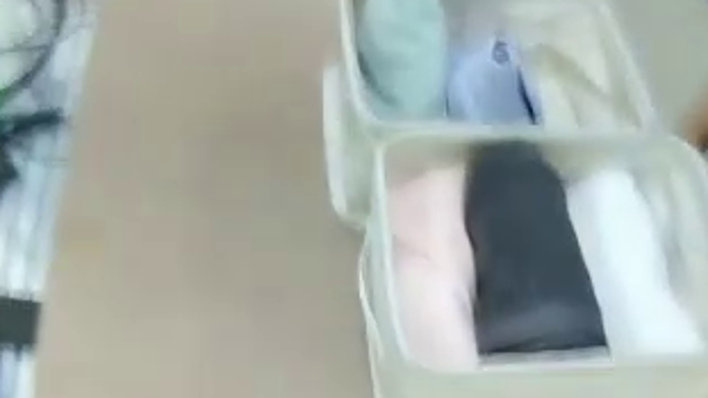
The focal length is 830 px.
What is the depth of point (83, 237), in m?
0.73
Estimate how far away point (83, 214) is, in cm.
74.7
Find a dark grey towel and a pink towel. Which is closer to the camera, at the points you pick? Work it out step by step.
Dark grey towel: at (536, 305), depth ≈ 56.5 cm
Pink towel: at (433, 269), depth ≈ 64.3 cm
Compare the depths: 56.5 < 64.3
Closer to the camera: dark grey towel
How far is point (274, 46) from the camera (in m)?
0.92
